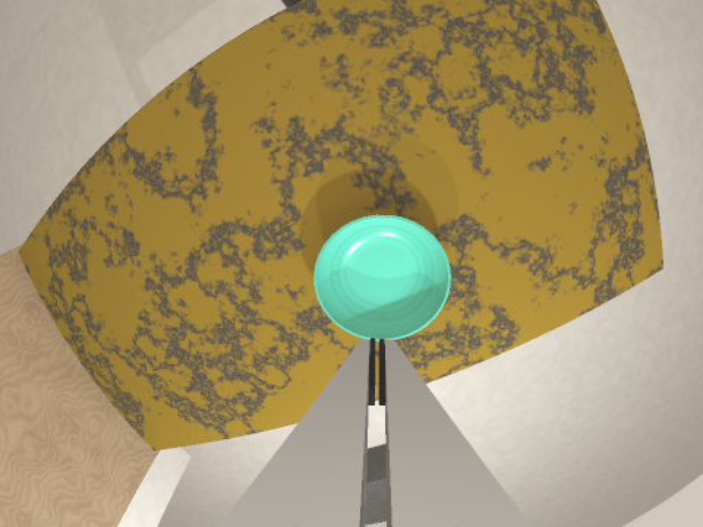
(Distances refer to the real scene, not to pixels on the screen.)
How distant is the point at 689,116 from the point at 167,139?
1894mm

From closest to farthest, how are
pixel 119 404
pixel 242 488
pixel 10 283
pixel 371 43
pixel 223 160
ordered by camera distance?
pixel 371 43
pixel 223 160
pixel 10 283
pixel 119 404
pixel 242 488

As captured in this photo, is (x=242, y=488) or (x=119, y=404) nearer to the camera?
(x=119, y=404)

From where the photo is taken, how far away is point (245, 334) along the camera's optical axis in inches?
17.31

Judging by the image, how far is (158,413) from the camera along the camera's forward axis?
527 millimetres

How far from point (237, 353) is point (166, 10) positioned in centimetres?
136.2

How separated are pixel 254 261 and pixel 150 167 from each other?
0.616 feet

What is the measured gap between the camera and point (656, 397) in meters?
1.396

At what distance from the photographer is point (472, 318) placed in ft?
1.328

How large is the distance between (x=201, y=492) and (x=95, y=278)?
2.407 m

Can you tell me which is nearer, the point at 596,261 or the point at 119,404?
the point at 596,261

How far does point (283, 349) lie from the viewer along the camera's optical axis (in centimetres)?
44.2

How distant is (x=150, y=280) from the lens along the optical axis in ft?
1.394

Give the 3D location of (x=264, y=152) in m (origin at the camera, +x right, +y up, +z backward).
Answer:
(-0.099, 0.123, -0.355)

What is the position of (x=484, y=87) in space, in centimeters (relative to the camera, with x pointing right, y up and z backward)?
(14.0, 19.2, -31.0)

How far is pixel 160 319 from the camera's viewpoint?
44.7 cm

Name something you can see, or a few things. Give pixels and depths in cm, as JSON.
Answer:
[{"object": "bowl", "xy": [382, 277], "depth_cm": 39.0}]

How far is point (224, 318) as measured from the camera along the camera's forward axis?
1.423ft
